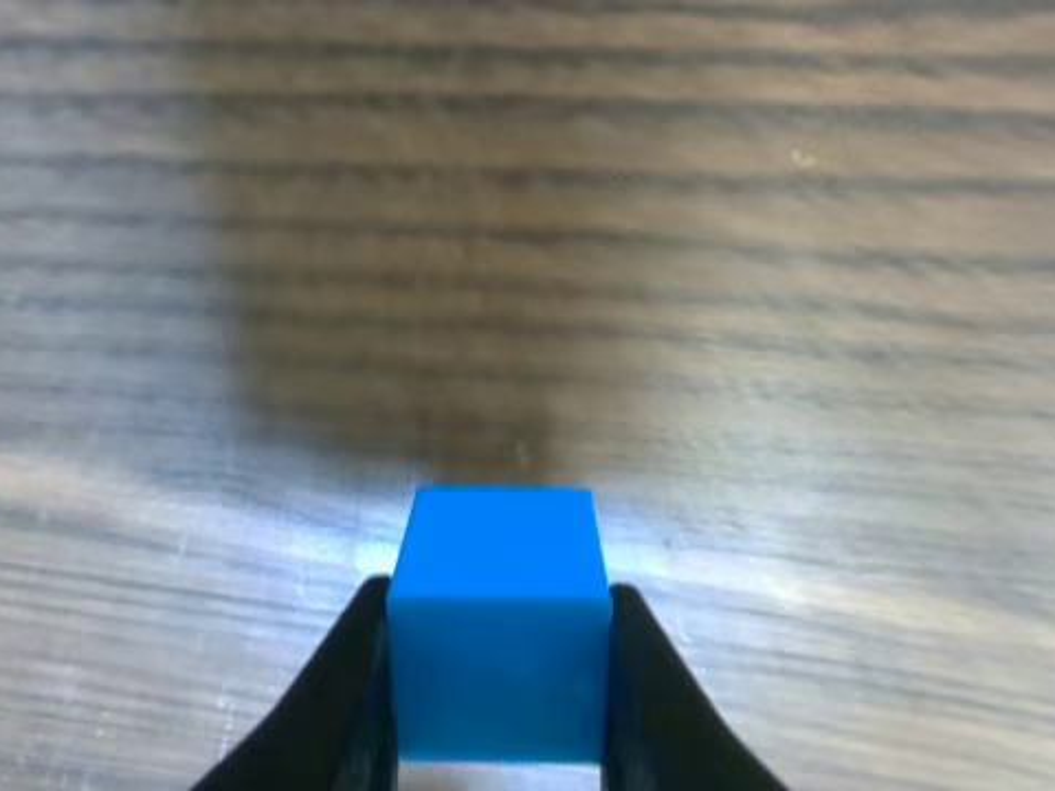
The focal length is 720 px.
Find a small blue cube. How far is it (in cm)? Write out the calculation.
Location: (500, 596)
Edge pixels: (390, 625), (609, 625)
Apparent size = 609 - 390 = 219 px
Physical size ≈ 2.5 cm
Depth = focal length * physical size / apparent size = 720 * 2.5 / 219 = 8.2 cm
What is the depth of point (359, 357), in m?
0.11
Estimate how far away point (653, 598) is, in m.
0.13
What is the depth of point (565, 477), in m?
0.12
